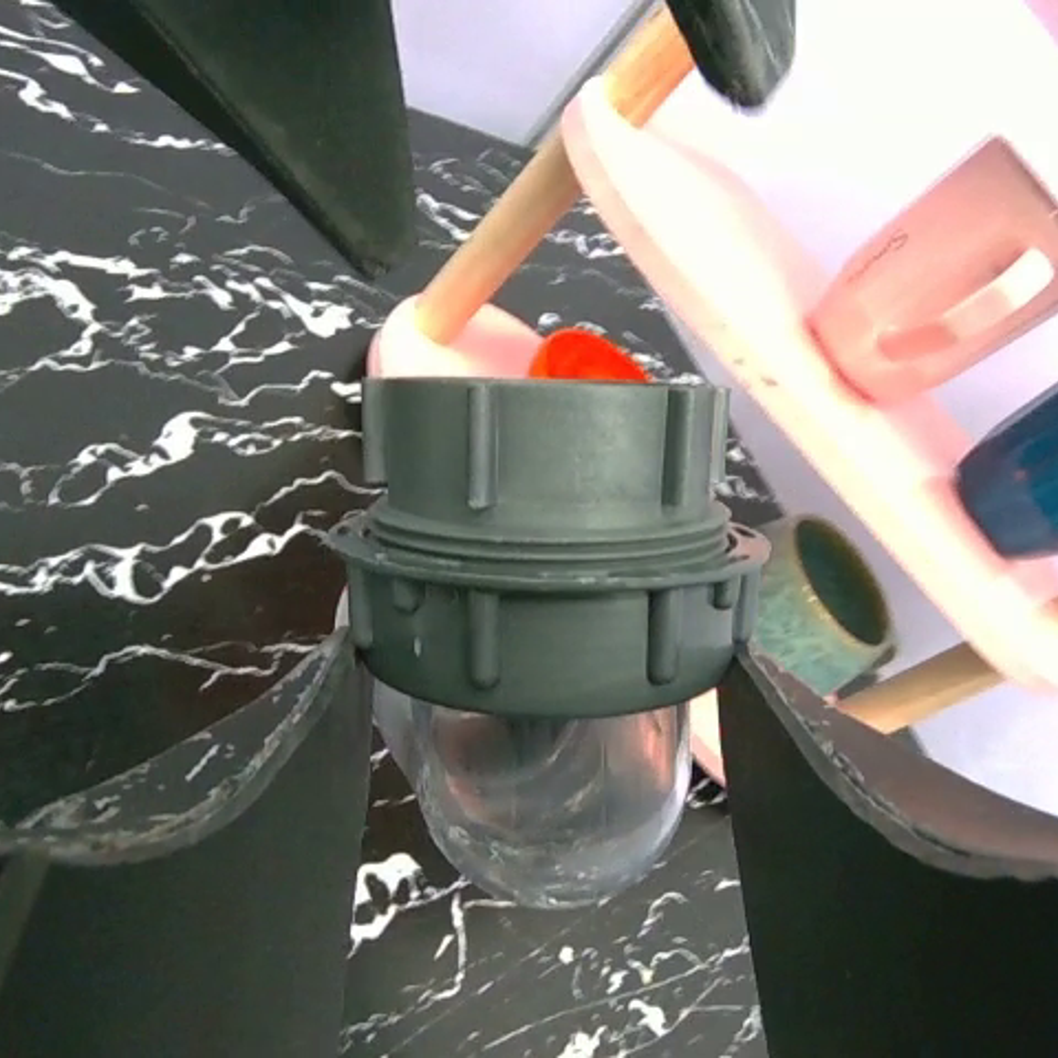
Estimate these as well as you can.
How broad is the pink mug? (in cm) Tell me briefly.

It measures about 7.5 cm.

